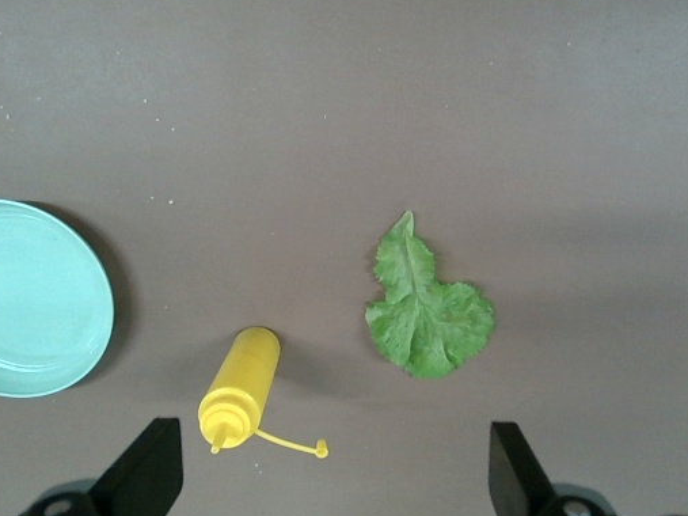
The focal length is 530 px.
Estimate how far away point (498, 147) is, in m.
0.50
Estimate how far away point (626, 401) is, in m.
0.56
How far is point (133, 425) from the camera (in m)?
0.56
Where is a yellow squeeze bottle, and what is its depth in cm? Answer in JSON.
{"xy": [231, 406], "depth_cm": 37.6}
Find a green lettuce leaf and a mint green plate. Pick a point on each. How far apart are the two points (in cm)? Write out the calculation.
Green lettuce leaf: at (430, 325), depth ~ 52.5 cm
Mint green plate: at (23, 287), depth ~ 51.5 cm
Gap in the image plane ~ 40.5 cm
Depth gap = 52.5 - 51.5 = 1.0 cm
Total distance = sqrt(gap in the image plane**2 + depth gap**2) = sqrt(40.5**2 + 1.0**2) = 40.5 cm
